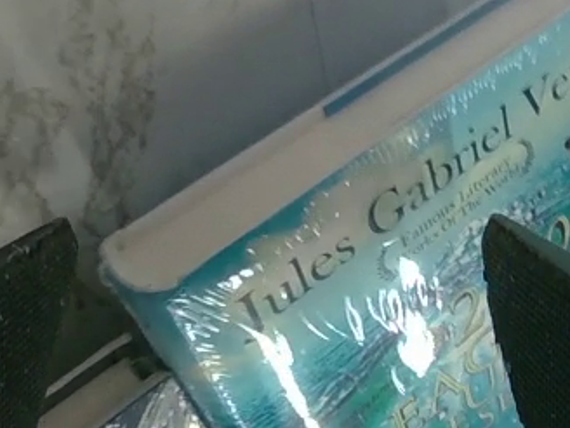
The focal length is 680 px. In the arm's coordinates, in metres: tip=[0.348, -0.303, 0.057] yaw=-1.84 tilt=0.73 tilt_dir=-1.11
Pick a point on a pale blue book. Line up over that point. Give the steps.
Pale blue book: at (306, 286)
Spot straight below the gripper: (268, 216)
Gap right in the picture ≈ 0.002 m
Gap up in the picture ≈ -0.012 m
Picture right, in the arm's axes = (cos(yaw), sin(yaw)) = (cos(-1.84), sin(-1.84)) = (-0.266, -0.964)
Picture up, in the arm's axes = (-sin(yaw), cos(yaw)) = (0.964, -0.266)
Move = gap right · picture right + gap up · picture up = 0.002 · (-0.266, -0.964) + (-0.012) · (0.964, -0.266) = (-0.012, 0.001) m
Goal = tip + move = (0.348, -0.303) + (-0.012, 0.001) = (0.336, -0.302) m
Distance to move = √((-0.012)² + 0.001²) = 0.012 m
Already lined up (within 0.02 m)? 0.012 < 0.02, so yes
